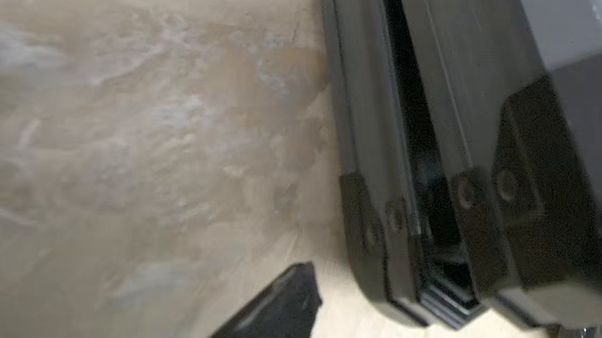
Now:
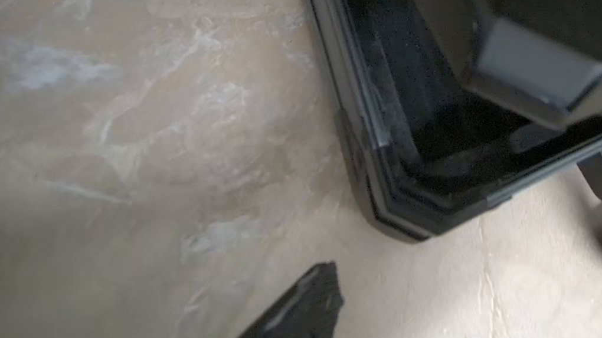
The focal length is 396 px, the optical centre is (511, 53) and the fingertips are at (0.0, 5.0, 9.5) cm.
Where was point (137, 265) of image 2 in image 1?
[39, 308]
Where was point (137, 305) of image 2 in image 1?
out of view
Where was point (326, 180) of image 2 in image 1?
[279, 224]
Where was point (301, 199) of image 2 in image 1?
[251, 243]
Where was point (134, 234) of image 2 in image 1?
[42, 268]
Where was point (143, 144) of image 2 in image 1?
[75, 154]
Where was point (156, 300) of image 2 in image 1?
out of view
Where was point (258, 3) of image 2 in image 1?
[239, 11]
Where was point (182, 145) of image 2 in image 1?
[123, 163]
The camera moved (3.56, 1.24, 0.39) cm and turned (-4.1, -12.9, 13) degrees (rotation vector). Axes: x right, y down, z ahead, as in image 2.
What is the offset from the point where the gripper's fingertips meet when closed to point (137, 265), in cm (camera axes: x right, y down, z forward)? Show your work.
In image 1: (39, 308)
Lens distortion: small
With the camera's turn undone = (39, 308) rotated by (4.1, 12.9, -13) degrees = (272, 297)
Disparity in x = 272 - 137 = 135 px
Pixels from centre = 272 - 511 = -239 px
Depth = (focal length * move right - pixels from centre * move ahead) / disparity = (396 * 3.56 - (-239) * 0.39) / 135 = (1409.76 - (-93.21)) / 135 = 1502.97 / 135 = 11.1 cm
Right of the camera ~ -10.5 cm
Down from the camera ~ 5.6 cm
From the fingertips = (right, down, depth) - fingertips = (-10.5, 5.6, 11.1) - (0.0, 5.0, 9.5) = (-10.5, 0.6, 1.6) cm
Would closing now pinch that exact spot? no
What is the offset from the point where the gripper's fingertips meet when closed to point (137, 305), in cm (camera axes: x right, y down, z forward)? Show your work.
In image 1: out of view, so can't triangulate
Estimated depth ~ 11.2 cm
Right of the camera ~ -10.6 cm
Down from the camera ~ 6.7 cm
From the fingertips = (right, down, depth) - fingertips = (-10.6, 6.7, 11.2) - (0.0, 5.0, 9.5) = (-10.6, 1.7, 1.7) cm
Would closing now pinch that exact spot? no
